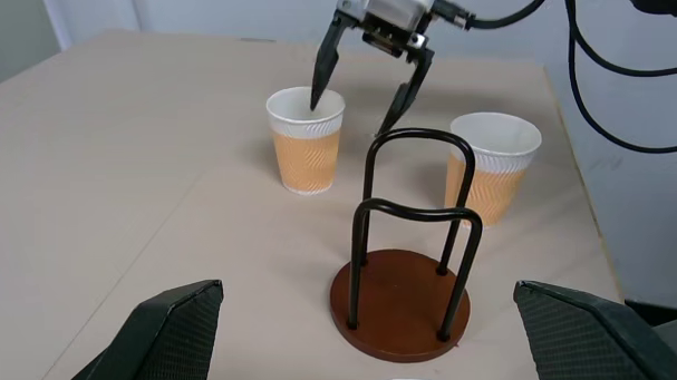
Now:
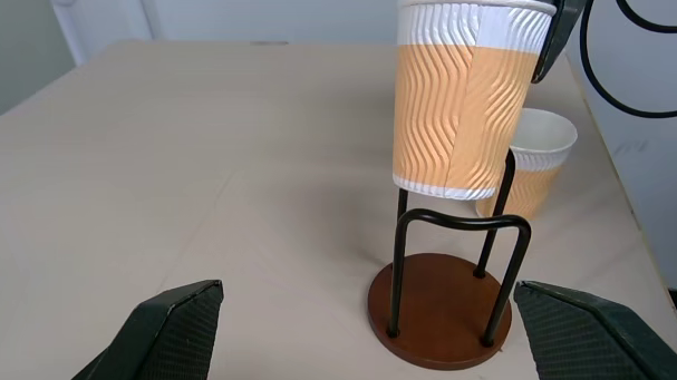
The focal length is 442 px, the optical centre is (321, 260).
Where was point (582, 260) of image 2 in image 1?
[543, 262]
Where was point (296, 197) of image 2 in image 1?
[268, 191]
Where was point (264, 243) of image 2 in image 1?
[233, 234]
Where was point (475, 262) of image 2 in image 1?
[438, 259]
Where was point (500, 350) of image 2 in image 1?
[456, 345]
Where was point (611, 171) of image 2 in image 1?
[578, 179]
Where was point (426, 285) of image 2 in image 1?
[389, 280]
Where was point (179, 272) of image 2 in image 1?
[145, 258]
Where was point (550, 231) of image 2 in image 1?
[514, 233]
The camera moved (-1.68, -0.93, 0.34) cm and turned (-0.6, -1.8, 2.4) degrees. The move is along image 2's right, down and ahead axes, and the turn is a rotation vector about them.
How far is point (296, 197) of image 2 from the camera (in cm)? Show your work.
Match in image 1: (268, 191)
Lens distortion: small
Without the rotation = (268, 191) rotated by (0.6, 1.8, -2.4) degrees = (279, 188)
Shift in x = 279 - 296 = -17 px
Pixels from centre = 279 - 321 = -42 px
Depth = (focal length * move right - pixels from centre * move ahead) / shift = (442 * (-1.68) - (-42) * 0.34) / (-17) = (-742.56 - (-14.28)) / (-17) = -728.28 / (-17) = 42.8 cm
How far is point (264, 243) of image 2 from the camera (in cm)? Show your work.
Match in image 1: (233, 234)
Lens distortion: small
Without the rotation = (233, 234) rotated by (0.6, 1.8, -2.4) degrees = (246, 233)
Shift in x = 246 - 264 = -18 px
Pixels from centre = 246 - 321 = -75 px
Depth = (focal length * move right - pixels from centre * move ahead) / shift = (442 * (-1.68) - (-75) * 0.34) / (-18) = (-742.56 - (-25.5)) / (-18) = -717.06 / (-18) = 39.8 cm
